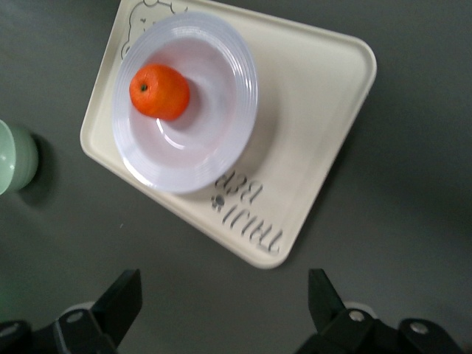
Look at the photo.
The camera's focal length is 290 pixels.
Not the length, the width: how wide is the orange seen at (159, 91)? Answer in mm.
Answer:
My estimate is 71 mm.
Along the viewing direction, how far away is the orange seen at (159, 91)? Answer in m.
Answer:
The orange seen at (159, 91) sits about 0.330 m away.
